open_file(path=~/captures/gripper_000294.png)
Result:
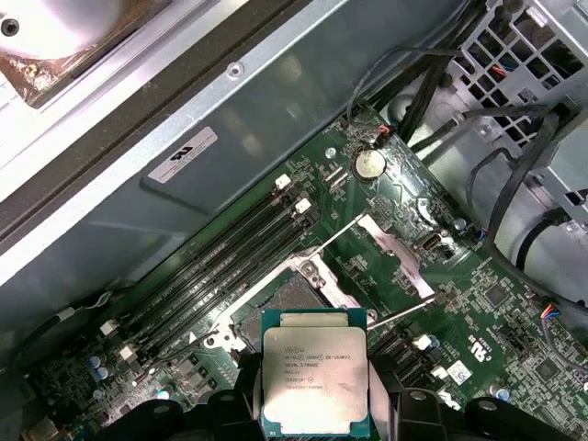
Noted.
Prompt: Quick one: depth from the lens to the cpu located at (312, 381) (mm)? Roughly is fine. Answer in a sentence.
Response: That's 146mm.

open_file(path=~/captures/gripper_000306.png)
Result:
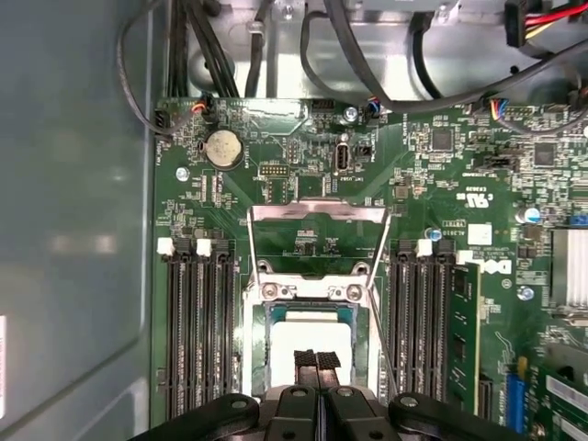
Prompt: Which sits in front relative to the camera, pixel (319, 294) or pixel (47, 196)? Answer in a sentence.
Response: It's pixel (47, 196).

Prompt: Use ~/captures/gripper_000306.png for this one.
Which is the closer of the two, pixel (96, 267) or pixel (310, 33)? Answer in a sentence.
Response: It's pixel (96, 267).

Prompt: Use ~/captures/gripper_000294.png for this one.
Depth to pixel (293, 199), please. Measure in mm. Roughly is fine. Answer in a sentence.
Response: That's 246mm.

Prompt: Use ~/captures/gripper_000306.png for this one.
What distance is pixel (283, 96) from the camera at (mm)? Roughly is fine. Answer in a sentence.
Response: The camera is 220mm from pixel (283, 96).

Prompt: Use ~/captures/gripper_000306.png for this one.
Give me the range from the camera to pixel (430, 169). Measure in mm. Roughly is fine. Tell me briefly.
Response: Maybe 205mm.

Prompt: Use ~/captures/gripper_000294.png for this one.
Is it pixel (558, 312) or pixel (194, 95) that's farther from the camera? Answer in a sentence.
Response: Pixel (558, 312) is the more distant one.

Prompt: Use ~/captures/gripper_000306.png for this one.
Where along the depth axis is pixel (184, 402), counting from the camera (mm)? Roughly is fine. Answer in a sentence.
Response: The depth is 204mm.

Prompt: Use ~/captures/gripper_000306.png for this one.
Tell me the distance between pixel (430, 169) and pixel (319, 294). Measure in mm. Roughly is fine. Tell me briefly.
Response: Just about 94mm.

